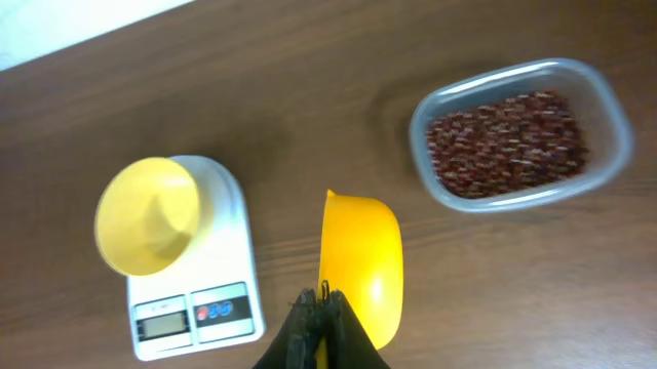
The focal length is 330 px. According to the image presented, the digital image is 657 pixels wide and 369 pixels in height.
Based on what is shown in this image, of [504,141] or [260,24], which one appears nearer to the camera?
[504,141]

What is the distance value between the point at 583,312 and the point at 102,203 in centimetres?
47.8

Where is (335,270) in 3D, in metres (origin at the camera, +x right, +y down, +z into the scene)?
(0.003, 0.028, 0.107)

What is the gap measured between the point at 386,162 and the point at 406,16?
0.19m

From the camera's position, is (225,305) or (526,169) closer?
(526,169)

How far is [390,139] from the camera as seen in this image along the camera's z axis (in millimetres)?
380

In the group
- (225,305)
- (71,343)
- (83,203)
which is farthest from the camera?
(83,203)

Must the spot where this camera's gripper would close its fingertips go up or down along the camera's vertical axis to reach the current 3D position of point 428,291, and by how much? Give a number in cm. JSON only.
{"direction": "down", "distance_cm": 7.3}

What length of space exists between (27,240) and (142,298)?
0.23 m

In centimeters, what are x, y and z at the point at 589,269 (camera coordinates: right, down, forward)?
(24.6, 7.9, 30.8)

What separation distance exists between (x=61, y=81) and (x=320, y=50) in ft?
1.39

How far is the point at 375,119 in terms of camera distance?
39.1 centimetres

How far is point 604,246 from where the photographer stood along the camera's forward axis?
30.9cm

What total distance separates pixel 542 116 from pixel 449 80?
0.11 m

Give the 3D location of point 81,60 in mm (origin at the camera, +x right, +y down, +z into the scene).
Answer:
(-387, -196, 524)

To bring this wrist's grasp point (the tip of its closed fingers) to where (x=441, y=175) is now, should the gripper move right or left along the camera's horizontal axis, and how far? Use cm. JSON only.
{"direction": "right", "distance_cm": 10.9}

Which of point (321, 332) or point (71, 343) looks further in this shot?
point (71, 343)

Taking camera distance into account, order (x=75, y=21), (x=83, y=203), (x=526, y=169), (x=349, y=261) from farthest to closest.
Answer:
(x=75, y=21) → (x=83, y=203) → (x=526, y=169) → (x=349, y=261)

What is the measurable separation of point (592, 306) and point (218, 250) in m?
0.37

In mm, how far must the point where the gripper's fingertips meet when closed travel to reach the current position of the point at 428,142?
259

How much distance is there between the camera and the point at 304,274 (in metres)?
0.36

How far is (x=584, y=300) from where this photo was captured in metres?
0.30

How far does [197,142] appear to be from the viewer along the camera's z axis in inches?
17.19

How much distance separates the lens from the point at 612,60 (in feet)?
1.14

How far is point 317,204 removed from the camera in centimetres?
38.0

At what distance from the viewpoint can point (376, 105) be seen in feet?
1.29

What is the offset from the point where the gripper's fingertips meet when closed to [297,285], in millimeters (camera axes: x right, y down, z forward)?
(-31, 76, 268)
